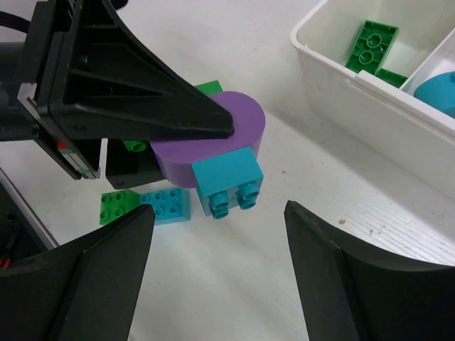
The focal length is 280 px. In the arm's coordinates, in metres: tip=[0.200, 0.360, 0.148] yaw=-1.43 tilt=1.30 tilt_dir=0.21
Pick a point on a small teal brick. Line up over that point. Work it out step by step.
Small teal brick: pixel (169, 202)
Where the gripper would land: (219, 208)
Error right in the picture ≈ -0.084 m
Error up in the picture ≈ 0.043 m
Picture right, in the arm's axes = (cos(yaw), sin(yaw)) = (cos(-1.43), sin(-1.43)) = (0.140, -0.990)
Picture up, in the arm's axes = (-sin(yaw), cos(yaw)) = (0.990, 0.140)
Move = error right × picture right + error up × picture up = -0.084 × (0.140, -0.990) + 0.043 × (0.990, 0.140) = (0.031, 0.089) m
New position = tip + move = (0.200, 0.360) + (0.031, 0.089) = (0.231, 0.449) m
Distance to move = √(0.031² + 0.089²) = 0.094 m
Lined up already (within 0.02 m)? 0.094 ≥ 0.02, so no
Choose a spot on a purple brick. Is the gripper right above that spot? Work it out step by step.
Purple brick: pixel (175, 155)
Where the gripper would land: (219, 208)
Error right in the picture ≈ -0.016 m
Error up in the picture ≈ 0.022 m
Picture right, in the arm's axes = (cos(yaw), sin(yaw)) = (cos(-1.43), sin(-1.43)) = (0.140, -0.990)
Picture up, in the arm's axes = (-sin(yaw), cos(yaw)) = (0.990, 0.140)
Move = error right × picture right + error up × picture up = -0.016 × (0.140, -0.990) + 0.022 × (0.990, 0.140) = (0.020, 0.019) m
New position = tip + move = (0.200, 0.360) + (0.020, 0.019) = (0.220, 0.379) m
Distance to move = √(0.020² + 0.019²) = 0.028 m
Lined up (within 0.02 m)? 0.028 ≥ 0.02, so no
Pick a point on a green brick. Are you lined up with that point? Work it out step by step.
Green brick: pixel (117, 202)
Where the gripper would land: (219, 208)
Error right in the picture ≈ -0.129 m
Error up in the picture ≈ 0.042 m
Picture right, in the arm's axes = (cos(yaw), sin(yaw)) = (cos(-1.43), sin(-1.43)) = (0.140, -0.990)
Picture up, in the arm's axes = (-sin(yaw), cos(yaw)) = (0.990, 0.140)
Move = error right × picture right + error up × picture up = -0.129 × (0.140, -0.990) + 0.042 × (0.990, 0.140) = (0.024, 0.134) m
New position = tip + move = (0.200, 0.360) + (0.024, 0.134) = (0.224, 0.494) m
Distance to move = √(0.024² + 0.134²) = 0.136 m
Lined up (within 0.02 m)? 0.136 ≥ 0.02, so no
